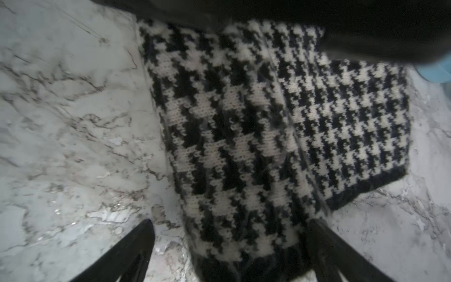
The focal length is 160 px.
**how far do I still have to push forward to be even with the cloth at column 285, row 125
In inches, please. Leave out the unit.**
1.1

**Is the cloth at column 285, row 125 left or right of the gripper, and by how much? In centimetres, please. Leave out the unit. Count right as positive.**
+3.5

